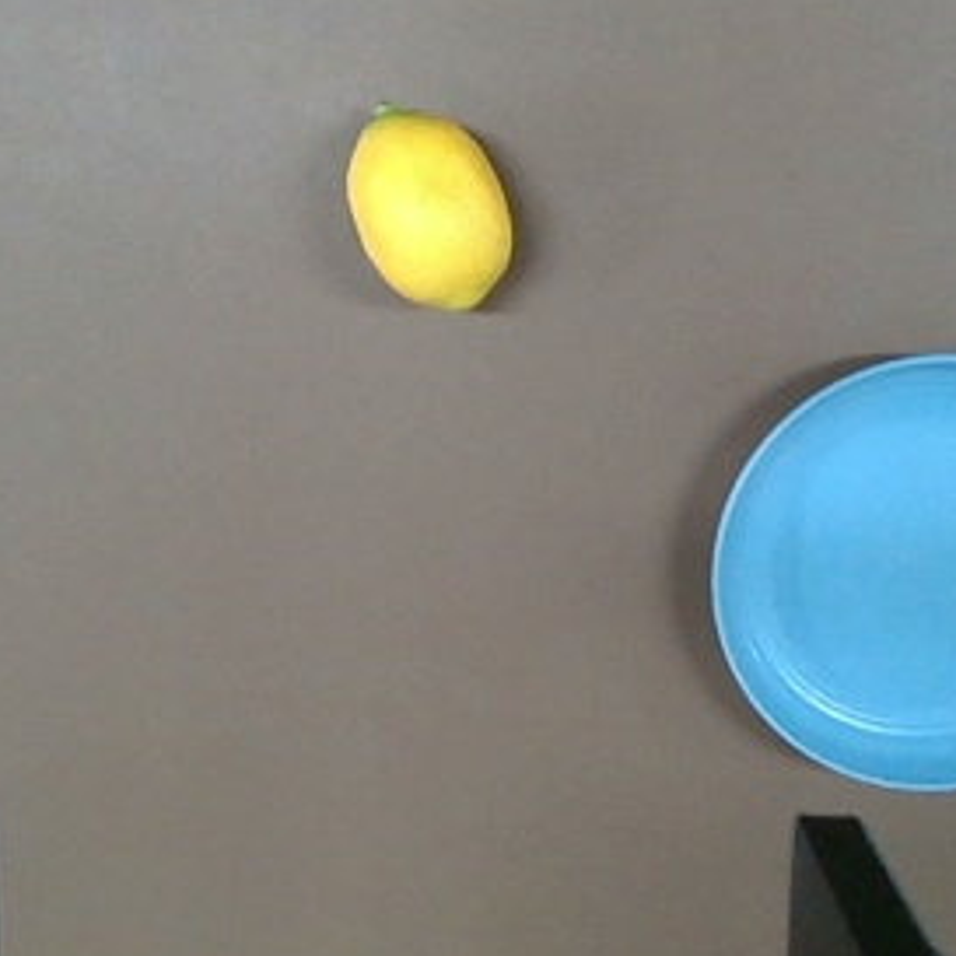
Q: How wide must the gripper open to fit around the lemon in inches?
A: 2.6 in.
Q: What is the distance between the camera and the lemon in inches?
A: 21.2 in.
